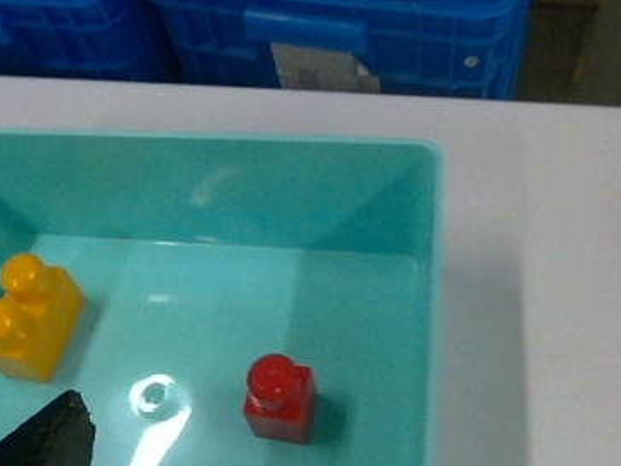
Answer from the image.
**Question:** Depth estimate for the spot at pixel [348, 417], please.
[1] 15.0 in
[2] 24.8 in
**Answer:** 1

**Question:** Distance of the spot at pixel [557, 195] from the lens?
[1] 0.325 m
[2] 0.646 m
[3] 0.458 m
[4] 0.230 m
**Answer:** 3

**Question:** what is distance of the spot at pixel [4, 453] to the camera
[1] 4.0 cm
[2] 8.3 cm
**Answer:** 2

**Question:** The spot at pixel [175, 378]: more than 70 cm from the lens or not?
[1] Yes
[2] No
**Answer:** 2

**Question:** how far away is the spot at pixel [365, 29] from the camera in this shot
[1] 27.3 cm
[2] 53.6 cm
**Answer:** 2

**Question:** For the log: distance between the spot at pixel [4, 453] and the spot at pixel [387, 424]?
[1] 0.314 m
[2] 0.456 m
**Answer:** 1

